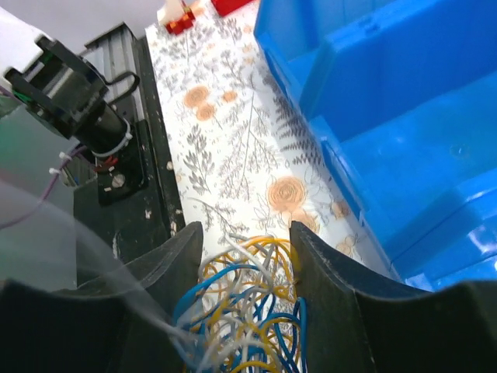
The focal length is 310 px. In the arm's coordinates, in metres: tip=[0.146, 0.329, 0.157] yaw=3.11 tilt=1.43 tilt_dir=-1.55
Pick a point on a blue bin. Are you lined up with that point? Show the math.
Blue bin: pixel (390, 81)
Where the gripper would land if lowered straight down: (299, 293)
Gap right in the picture ≈ 0.106 m
Gap up in the picture ≈ 0.161 m
Picture right, in the arm's axes = (cos(yaw), sin(yaw)) = (cos(3.11), sin(3.11)) = (-1.000, 0.032)
Picture up, in the arm's axes = (-sin(yaw), cos(yaw)) = (-0.032, -1.000)
Move = gap right × picture right + gap up × picture up = 0.106 × (-1.000, 0.032) + 0.161 × (-0.032, -1.000) = (-0.111, -0.158) m
New position = tip + move = (0.146, 0.329) + (-0.111, -0.158) = (0.035, 0.171) m
Length of the move = √((-0.111)² + (-0.158)²) = 0.193 m
Lined up (within 0.02 m)? 0.193 ≥ 0.02, so no
